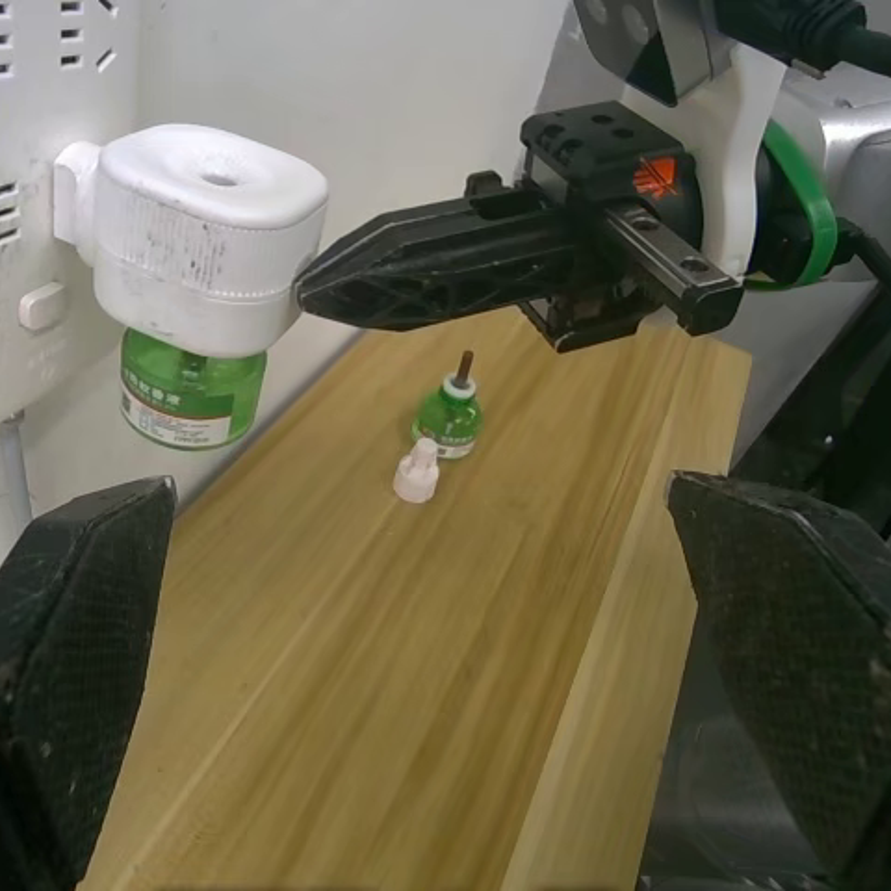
Q: A person facing the same way as the camera: which side of the small white cap seen at (416, 474) is the green liquid bottle seen at (190, 388) on for them, right or left?
A: Left
Q: If the green liquid bottle seen at (190, 388) were slid sideways to the nearer side edge of the photo, which edge would it reach, left or right?
A: Left
